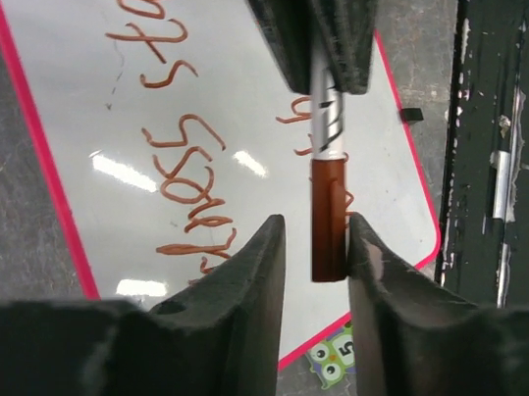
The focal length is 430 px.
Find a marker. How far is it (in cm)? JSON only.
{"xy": [330, 268], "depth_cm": 12.9}
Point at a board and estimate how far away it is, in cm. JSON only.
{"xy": [168, 120], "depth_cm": 25.5}
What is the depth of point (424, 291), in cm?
8.3
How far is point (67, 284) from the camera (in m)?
0.42
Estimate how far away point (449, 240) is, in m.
0.44
